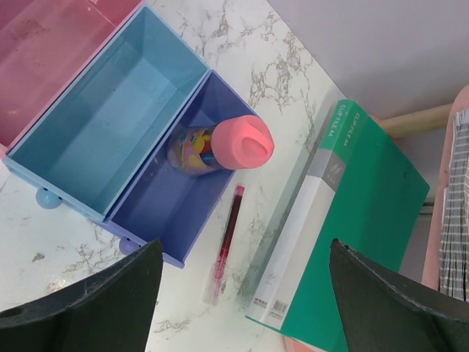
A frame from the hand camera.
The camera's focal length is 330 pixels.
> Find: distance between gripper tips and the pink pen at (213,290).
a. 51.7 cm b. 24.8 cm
b.
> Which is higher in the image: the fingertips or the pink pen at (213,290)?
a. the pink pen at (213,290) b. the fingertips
b.
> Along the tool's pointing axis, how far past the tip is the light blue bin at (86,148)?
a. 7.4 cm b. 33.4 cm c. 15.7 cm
c.
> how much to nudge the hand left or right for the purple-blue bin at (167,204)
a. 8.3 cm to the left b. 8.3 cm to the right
a.
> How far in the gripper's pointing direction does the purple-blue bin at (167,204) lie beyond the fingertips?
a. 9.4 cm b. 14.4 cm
b.
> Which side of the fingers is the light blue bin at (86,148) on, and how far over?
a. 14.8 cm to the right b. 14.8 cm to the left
b.
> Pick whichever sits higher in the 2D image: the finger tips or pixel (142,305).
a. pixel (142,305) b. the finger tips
b.
